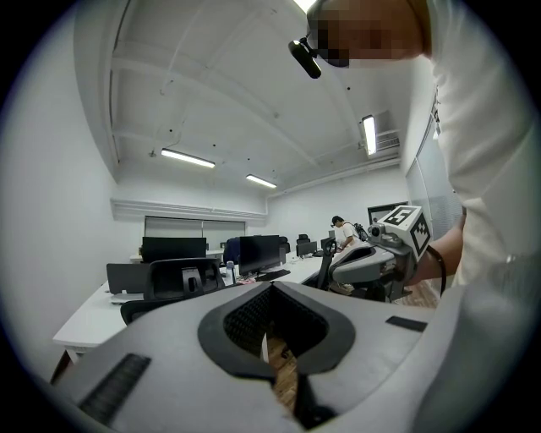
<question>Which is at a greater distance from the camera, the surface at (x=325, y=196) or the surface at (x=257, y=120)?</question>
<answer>The surface at (x=325, y=196) is farther.</answer>
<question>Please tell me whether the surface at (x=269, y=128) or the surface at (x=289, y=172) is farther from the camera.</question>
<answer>That would be the surface at (x=289, y=172).</answer>
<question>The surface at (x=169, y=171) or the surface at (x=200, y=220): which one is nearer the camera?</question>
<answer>Going with the surface at (x=169, y=171).</answer>
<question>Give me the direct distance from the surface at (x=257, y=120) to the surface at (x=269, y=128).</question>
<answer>About 0.34 meters.</answer>
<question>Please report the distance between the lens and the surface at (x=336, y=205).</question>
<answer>The surface at (x=336, y=205) sits about 3.96 meters away.</answer>
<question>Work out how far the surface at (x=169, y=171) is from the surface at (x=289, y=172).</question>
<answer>Best guess: 4.21 meters.</answer>
